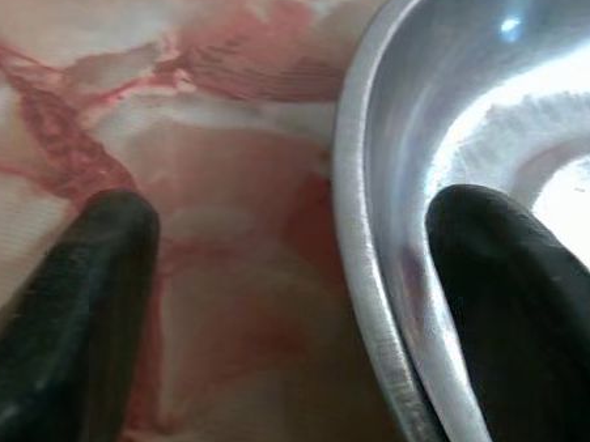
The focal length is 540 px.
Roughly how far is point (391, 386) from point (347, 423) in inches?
1.37

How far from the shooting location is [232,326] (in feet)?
0.358

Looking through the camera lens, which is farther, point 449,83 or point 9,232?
point 449,83

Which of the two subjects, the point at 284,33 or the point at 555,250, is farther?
the point at 284,33

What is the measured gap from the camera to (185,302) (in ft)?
0.359

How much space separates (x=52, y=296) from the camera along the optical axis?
0.209 feet

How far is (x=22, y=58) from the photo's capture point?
13.2cm

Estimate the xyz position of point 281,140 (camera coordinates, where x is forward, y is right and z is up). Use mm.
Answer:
(135, -4, 21)

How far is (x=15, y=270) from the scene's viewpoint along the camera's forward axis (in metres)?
0.105

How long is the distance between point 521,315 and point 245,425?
55 millimetres

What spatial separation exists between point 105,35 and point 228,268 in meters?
0.077

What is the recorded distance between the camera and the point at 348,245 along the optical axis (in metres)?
0.087

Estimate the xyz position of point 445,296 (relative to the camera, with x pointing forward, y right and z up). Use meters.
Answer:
(0.097, 0.027, -0.013)

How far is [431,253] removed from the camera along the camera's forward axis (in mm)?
103

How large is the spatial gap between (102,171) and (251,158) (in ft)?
0.118

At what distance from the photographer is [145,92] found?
13.4cm

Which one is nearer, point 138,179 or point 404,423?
point 404,423
